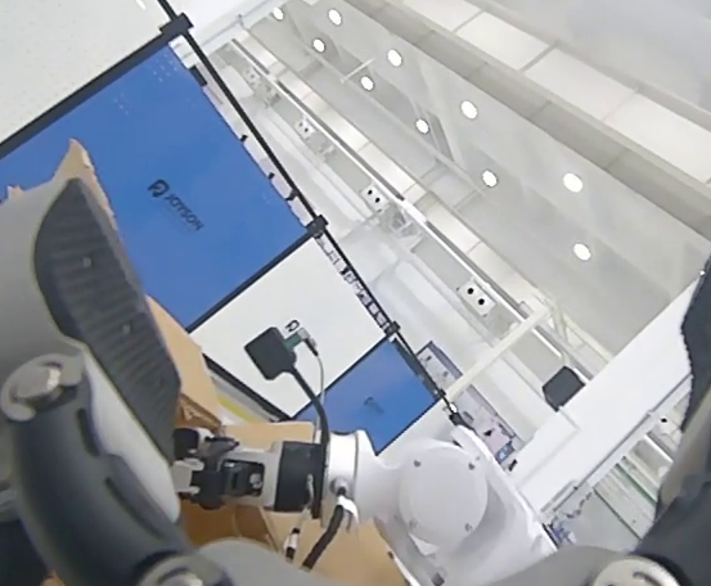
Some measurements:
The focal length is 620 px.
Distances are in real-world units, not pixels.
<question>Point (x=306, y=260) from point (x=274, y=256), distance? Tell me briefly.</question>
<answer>Straight-line distance, point (x=306, y=260) to point (x=274, y=256): 25.1cm.</answer>
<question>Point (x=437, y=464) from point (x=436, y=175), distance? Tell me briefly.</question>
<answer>Straight-line distance, point (x=437, y=464) to point (x=436, y=175): 917.4cm.</answer>
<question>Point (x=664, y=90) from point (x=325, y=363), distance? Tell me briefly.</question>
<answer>Straight-line distance, point (x=664, y=90) to point (x=325, y=363): 533.6cm.</answer>
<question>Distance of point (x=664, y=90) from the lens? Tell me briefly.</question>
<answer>The depth of point (x=664, y=90) is 683.5cm.</answer>
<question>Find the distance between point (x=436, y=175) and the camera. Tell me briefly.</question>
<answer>Point (x=436, y=175) has a depth from the camera of 940.0cm.</answer>
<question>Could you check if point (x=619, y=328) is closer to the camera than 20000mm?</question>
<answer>yes</answer>
